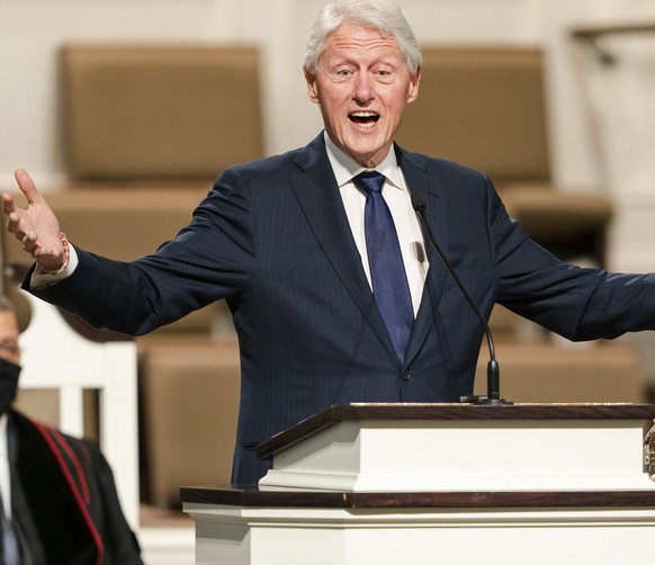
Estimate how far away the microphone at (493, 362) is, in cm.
1583.3
